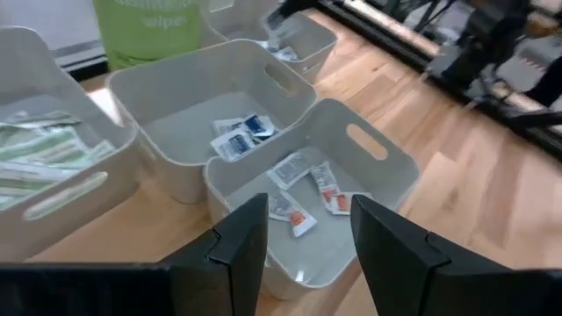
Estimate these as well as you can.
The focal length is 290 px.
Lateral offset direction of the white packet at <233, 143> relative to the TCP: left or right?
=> Left
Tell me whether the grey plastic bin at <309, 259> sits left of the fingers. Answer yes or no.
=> No
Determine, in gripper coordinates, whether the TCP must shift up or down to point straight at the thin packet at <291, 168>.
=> Down
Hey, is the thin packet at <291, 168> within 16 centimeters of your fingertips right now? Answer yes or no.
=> No
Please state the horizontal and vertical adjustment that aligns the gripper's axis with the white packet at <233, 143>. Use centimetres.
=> Left 7.1 centimeters, down 4.2 centimeters
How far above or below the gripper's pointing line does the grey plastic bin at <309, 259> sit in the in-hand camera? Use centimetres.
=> Down 13.8 centimeters
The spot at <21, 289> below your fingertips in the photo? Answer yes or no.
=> Yes
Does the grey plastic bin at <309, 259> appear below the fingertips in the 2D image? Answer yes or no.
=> Yes
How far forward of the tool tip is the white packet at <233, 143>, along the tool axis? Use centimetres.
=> 23.1 centimeters
